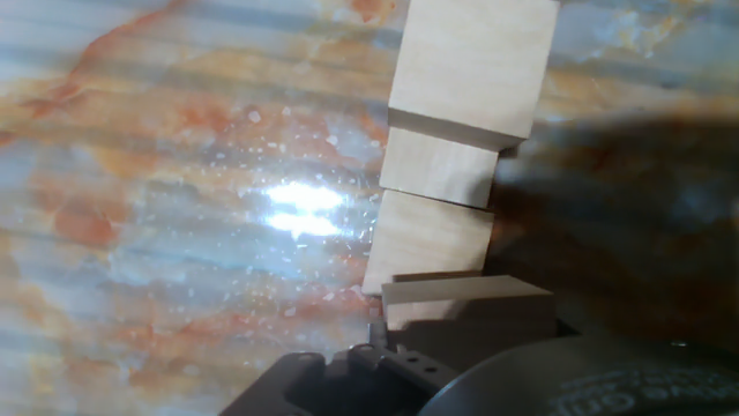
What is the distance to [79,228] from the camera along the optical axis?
0.335m

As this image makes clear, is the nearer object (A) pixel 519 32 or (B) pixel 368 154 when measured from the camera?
(A) pixel 519 32

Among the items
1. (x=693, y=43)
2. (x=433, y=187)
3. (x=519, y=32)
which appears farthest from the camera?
(x=693, y=43)

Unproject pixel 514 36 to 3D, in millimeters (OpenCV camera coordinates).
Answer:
(57, -72, 217)

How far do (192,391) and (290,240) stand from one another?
0.376 feet

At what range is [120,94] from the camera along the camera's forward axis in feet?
1.097

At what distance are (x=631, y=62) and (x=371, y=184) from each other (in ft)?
0.596

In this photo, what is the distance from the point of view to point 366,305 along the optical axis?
334 mm

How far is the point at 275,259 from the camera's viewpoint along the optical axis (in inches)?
13.18

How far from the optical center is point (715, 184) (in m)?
0.333

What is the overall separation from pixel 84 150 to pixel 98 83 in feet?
0.143

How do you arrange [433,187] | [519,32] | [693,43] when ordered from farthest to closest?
[693,43] > [433,187] > [519,32]

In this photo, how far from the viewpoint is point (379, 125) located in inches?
13.14

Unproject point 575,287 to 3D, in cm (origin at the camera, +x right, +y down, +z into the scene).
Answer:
(12.7, 4.9, 33.4)

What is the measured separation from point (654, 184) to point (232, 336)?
285 mm

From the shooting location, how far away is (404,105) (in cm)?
21.7

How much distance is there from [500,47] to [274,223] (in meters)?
0.182

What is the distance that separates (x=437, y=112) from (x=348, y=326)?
0.170m

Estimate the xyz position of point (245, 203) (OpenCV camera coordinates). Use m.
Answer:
(-0.084, -0.004, 0.335)

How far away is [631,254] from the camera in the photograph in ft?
1.093

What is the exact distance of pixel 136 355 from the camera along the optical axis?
0.335 m

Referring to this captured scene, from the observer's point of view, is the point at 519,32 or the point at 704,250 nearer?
the point at 519,32

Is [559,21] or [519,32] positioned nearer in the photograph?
[519,32]
